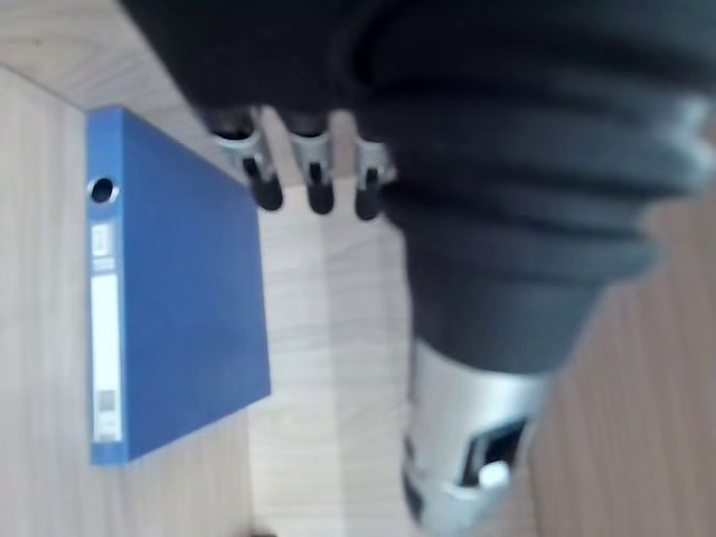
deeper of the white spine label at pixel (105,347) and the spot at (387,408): the spot at (387,408)
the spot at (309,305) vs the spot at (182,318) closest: the spot at (182,318)
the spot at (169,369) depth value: 30.7cm
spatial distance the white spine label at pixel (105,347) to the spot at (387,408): 29.9cm
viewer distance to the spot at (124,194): 28.1cm
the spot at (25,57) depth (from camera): 21.6cm
